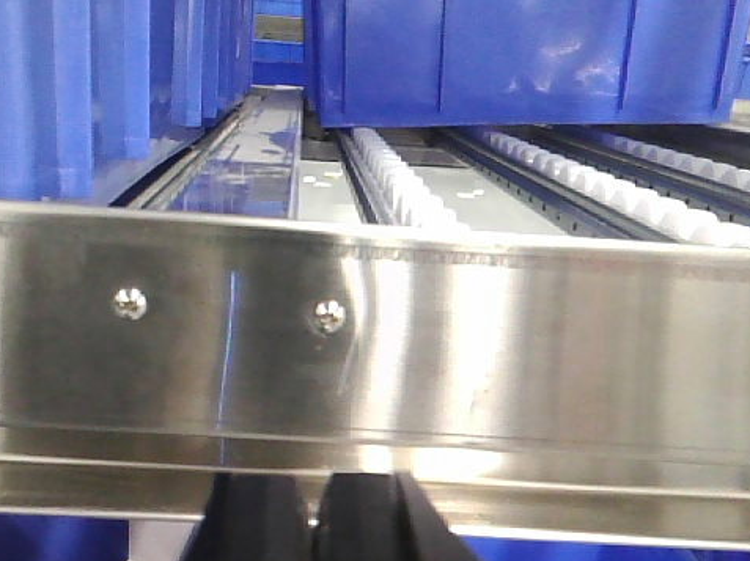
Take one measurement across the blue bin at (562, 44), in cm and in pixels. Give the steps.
Physical size ≈ 44.2 cm
Endpoints: (308, 44), (746, 44)
Apparent size = 746 − 308 = 438 px
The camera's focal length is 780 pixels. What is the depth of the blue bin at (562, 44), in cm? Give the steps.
Distance = focal length × physical size ÷ apparent size = 780 × 44.2 ÷ 438 = 78.7 cm
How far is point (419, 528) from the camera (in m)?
0.09
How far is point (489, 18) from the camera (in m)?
0.76
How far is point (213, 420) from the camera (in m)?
0.23
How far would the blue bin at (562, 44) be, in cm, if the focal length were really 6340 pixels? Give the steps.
Distance = focal length × physical size ÷ apparent size = 6340 × 44.2 ÷ 438 = 639.8 cm
